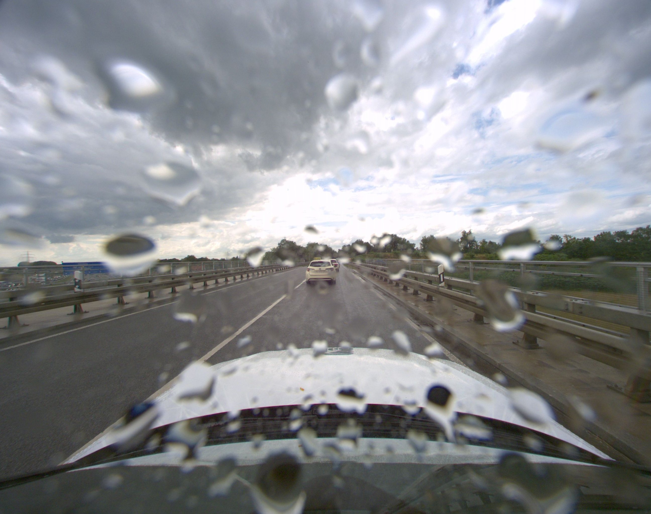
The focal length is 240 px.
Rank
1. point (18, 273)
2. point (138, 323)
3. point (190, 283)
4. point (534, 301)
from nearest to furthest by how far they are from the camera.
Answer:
point (534, 301), point (138, 323), point (18, 273), point (190, 283)

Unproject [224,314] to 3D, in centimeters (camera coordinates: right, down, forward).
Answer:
(-289, 159, 667)

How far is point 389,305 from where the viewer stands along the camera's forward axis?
757 centimetres

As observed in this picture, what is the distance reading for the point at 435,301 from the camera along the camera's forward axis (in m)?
7.37

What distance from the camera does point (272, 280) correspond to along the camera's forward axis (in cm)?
1676

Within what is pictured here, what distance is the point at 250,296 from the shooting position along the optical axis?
10.0m

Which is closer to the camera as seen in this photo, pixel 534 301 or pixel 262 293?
pixel 534 301

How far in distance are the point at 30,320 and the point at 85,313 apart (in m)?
0.97

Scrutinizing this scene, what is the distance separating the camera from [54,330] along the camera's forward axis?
5458 mm

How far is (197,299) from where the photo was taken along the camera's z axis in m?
9.30

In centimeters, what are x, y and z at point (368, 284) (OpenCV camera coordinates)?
(216, 161, 1366)

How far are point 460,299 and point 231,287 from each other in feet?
37.9

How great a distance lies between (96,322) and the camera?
6.09 meters

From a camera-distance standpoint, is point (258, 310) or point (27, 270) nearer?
point (258, 310)

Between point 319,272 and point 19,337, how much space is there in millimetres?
10498

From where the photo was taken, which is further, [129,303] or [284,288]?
[284,288]

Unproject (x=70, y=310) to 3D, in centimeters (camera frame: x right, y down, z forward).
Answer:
(-772, 162, 724)

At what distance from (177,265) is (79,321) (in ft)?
35.5

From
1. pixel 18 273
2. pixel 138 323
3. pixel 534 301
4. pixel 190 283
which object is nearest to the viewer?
pixel 534 301

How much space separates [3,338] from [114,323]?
1976mm

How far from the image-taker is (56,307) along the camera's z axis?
5.97 m

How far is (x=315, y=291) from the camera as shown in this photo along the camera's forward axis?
36.6 ft

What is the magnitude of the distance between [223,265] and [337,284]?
45.7 feet
